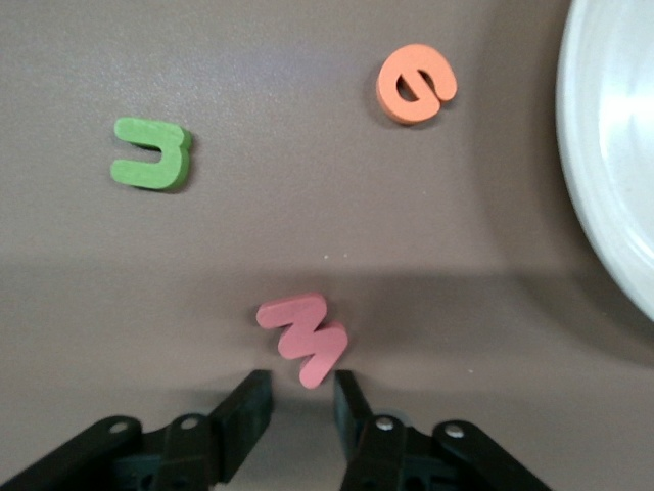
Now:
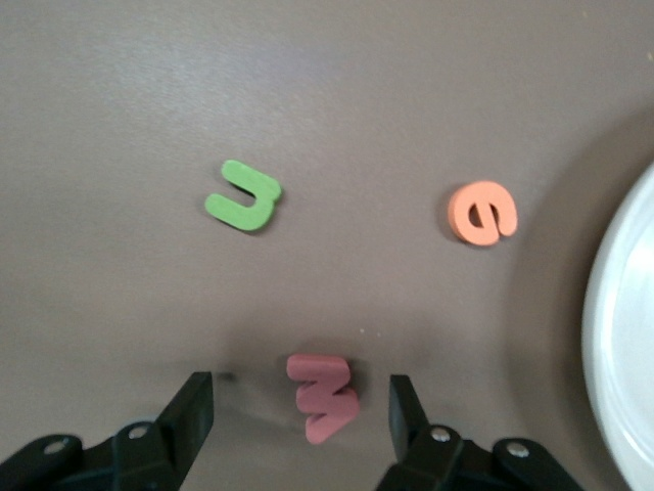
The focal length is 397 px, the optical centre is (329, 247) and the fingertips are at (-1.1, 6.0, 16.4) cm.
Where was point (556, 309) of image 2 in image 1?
[533, 165]
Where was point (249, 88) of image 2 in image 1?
[117, 35]
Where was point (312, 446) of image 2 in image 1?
[310, 390]
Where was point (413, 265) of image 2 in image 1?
[358, 169]
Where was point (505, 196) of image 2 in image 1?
[433, 56]
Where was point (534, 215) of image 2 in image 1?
[476, 65]
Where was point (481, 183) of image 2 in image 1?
[402, 50]
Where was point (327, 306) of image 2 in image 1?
[280, 241]
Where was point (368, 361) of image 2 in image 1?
[344, 285]
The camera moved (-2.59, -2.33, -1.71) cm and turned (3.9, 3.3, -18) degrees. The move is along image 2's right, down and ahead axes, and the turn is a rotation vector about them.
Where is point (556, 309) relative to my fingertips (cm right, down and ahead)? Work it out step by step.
Same point in image 1: (533, 165)
Lens distortion: small
Without the rotation = (533, 165) rotated by (-3.9, -3.3, 18) degrees = (515, 255)
Parallax in y = 255 - 309 = -54 px
Pixels from centre = 255 - 247 = 8 px
Depth = (focal length * move down - pixels from centre * move ahead) / parallax = (397 * (-2.33) - 8 * (-1.71)) / (-54) = (-925.01 - (-13.68)) / (-54) = -911.33 / (-54) = 16.9 cm
Right of the camera = (x - centre x) * depth / focal length = (556 - 329) * 16.9 / 397 = 9.7 cm
Down from the camera = (y - centre y) * depth / focal length = (309 - 247) * 16.9 / 397 = 2.6 cm
Offset = (right, down, depth) - fingertips = (9.7, 2.6, 16.9) - (-1.1, 6.0, 16.4) = (10.8, -3.4, 0.5) cm
Would closing now pinch that exact spot? no
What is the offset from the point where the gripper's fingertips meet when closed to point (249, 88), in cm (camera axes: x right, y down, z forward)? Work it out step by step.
Same point in image 1: (117, 35)
Lens distortion: small
Without the rotation = (117, 35) rotated by (-3.9, -3.3, 18) degrees = (168, 6)
Parallax in y = 6 - 88 = -82 px
Pixels from centre = 6 - 247 = -241 px
Depth = (focal length * move down - pixels from centre * move ahead) / parallax = (397 * (-2.33) - (-241) * (-1.71)) / (-82) = (-925.01 - 412.11) / (-82) = -1337.12 / (-82) = 16.3 cm
Right of the camera = (x - centre x) * depth / focal length = (249 - 329) * 16.3 / 397 = -3.3 cm
Down from the camera = (y - centre y) * depth / focal length = (88 - 247) * 16.3 / 397 = -6.5 cm
Offset = (right, down, depth) - fingertips = (-3.3, -6.5, 16.3) - (-1.1, 6.0, 16.4) = (-2.2, -12.5, -0.1) cm
Would closing now pinch that exact spot? no
